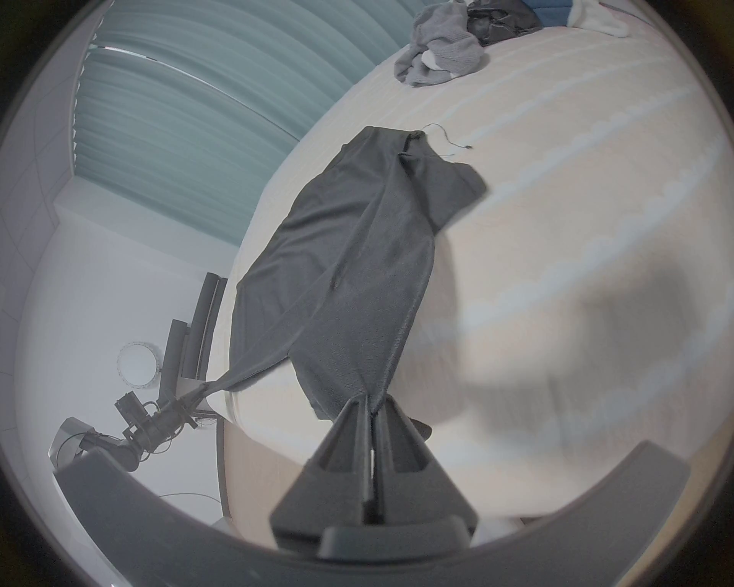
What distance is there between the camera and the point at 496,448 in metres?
0.08

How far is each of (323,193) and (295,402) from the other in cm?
31.7

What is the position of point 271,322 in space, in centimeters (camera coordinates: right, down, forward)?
(-15.5, 4.7, 30.2)

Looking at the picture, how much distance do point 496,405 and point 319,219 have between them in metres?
0.31

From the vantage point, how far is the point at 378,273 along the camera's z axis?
165mm

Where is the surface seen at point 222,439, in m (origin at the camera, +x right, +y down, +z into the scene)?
(-1.601, 1.626, 1.582)

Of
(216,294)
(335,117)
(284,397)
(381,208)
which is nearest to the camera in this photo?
(381,208)

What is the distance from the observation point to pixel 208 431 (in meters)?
1.52

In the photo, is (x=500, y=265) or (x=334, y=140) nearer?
(x=500, y=265)

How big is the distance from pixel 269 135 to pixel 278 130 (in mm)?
87

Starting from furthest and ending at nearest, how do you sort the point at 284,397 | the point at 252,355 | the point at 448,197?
the point at 252,355
the point at 284,397
the point at 448,197

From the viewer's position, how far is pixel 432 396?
111 mm

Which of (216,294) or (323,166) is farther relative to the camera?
(216,294)

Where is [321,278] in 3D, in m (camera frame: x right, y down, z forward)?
(-0.053, -0.018, 0.231)

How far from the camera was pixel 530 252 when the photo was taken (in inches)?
3.87

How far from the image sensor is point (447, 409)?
102 millimetres

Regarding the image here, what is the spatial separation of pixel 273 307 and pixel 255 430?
21.4 centimetres

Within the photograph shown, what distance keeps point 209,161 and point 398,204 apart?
6.631 ft

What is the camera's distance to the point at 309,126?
114.5 cm

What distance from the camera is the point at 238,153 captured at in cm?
122.1

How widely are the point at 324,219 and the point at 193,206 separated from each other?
2.32 metres

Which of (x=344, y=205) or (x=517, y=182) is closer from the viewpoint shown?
(x=517, y=182)

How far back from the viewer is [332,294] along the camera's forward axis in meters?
0.20
